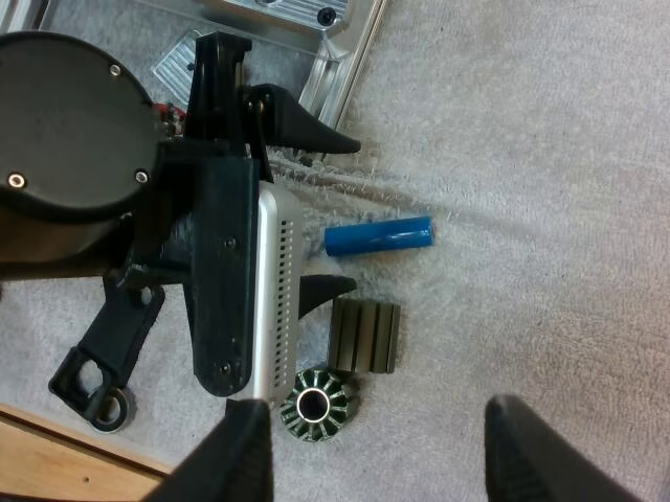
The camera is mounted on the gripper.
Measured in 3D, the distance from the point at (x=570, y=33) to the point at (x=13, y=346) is 40.9 centimetres.
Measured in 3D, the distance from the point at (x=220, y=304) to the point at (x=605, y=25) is 29.4 centimetres.
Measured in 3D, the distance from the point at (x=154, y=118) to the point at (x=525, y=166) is 24.3 centimetres.
